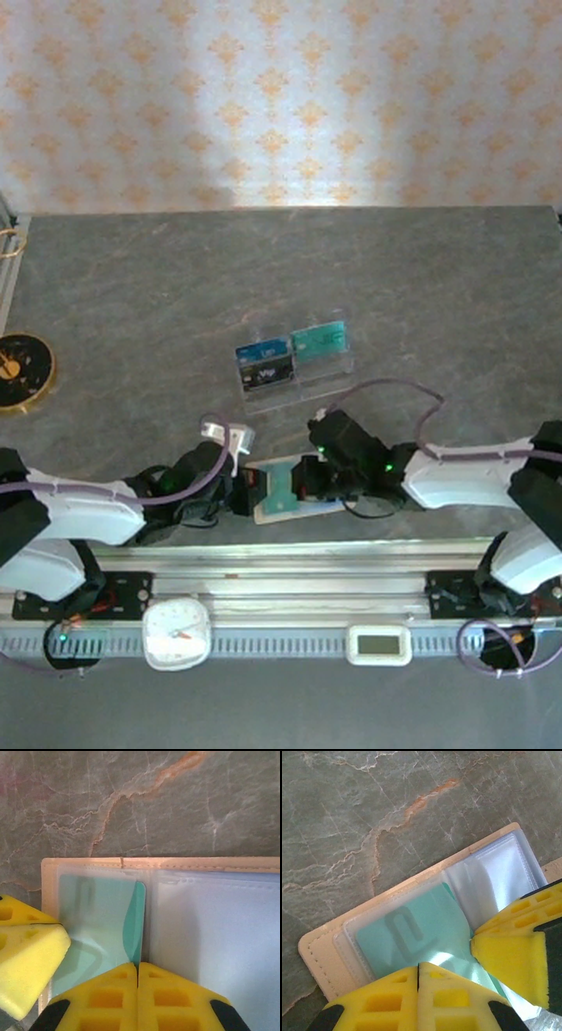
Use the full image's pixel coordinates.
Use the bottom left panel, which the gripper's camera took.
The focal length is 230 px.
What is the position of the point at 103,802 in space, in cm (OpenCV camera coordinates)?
(-1.7, -4.0, 10.3)

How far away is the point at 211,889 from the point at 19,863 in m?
0.128

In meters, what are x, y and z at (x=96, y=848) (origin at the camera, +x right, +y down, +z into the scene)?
(-0.021, -0.020, 0.109)

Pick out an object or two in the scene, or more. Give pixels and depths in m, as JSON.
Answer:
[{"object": "teal card", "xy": [102, 914], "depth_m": 0.108}, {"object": "tan card holder", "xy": [230, 864], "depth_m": 0.074}]

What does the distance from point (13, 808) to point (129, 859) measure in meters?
0.102

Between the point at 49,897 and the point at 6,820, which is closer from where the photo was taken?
the point at 49,897

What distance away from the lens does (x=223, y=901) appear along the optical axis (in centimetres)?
7.5

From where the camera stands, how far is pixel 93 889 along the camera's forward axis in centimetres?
11.0

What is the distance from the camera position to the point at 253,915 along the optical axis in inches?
2.77

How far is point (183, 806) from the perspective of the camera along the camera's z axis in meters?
0.082

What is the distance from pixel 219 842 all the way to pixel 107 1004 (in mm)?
64

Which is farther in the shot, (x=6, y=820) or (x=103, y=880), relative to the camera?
(x=6, y=820)

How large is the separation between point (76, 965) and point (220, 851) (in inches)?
3.69

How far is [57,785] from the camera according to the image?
0.395ft

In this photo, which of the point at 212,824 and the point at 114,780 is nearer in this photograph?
the point at 212,824

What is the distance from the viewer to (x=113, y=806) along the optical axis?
10.0cm

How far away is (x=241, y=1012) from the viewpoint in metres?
0.075

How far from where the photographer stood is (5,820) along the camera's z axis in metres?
0.155
